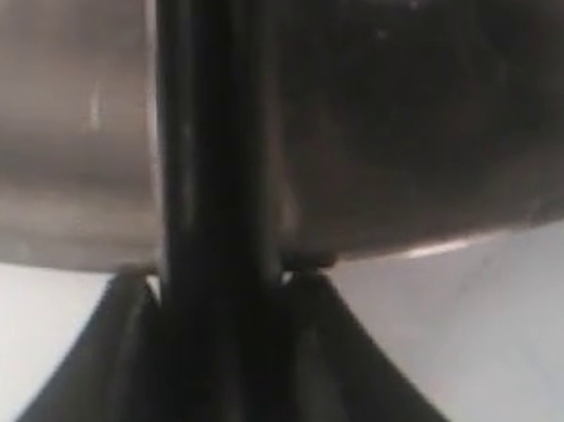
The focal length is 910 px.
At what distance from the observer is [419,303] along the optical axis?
0.442 feet

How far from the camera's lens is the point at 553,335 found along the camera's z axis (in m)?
0.136

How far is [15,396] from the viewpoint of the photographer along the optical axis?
14.4 centimetres

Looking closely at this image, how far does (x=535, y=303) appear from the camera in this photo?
13.4 cm

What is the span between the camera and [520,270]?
0.131m

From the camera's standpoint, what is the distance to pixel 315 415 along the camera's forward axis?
8.6 cm
